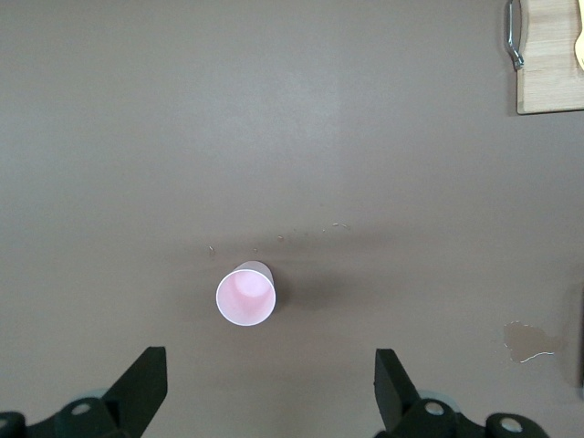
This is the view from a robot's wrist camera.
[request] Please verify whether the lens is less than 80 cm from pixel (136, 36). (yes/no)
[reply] Yes.
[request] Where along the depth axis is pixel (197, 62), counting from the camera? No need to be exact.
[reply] Approximately 48 cm.
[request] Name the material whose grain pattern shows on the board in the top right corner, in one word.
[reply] Wood
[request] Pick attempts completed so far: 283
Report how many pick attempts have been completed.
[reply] 283 pick attempts have been completed so far.
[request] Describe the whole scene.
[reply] A pale pink cup stands on a plain grey surface, with a few clear droplets near it and a small puddle off to the right. Part of a light wooden board with a metal handle shows in the top right corner. Two black gripper fingers reach in from the bottom edge.
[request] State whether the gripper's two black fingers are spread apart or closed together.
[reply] The two black fingers are spread apart.
